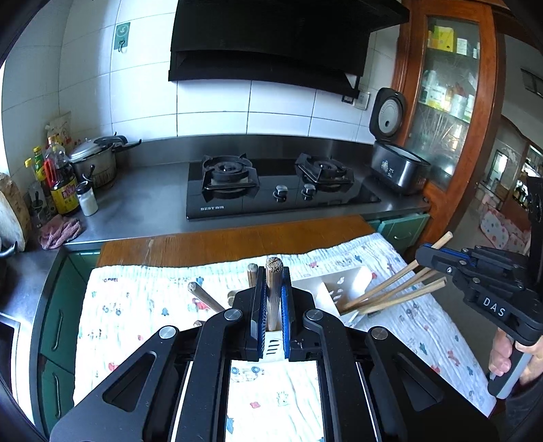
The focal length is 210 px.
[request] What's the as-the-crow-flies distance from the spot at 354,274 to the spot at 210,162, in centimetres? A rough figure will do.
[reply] Around 69 cm, point to point.
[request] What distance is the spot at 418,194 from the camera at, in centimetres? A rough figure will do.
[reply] I'd estimate 95 cm.
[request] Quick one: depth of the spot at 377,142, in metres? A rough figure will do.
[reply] Close to 0.92 m.
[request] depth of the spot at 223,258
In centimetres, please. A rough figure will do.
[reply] Around 46 cm.
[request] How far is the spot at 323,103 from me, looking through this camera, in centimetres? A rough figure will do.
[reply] 96 cm.
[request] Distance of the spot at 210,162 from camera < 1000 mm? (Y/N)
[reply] Y.
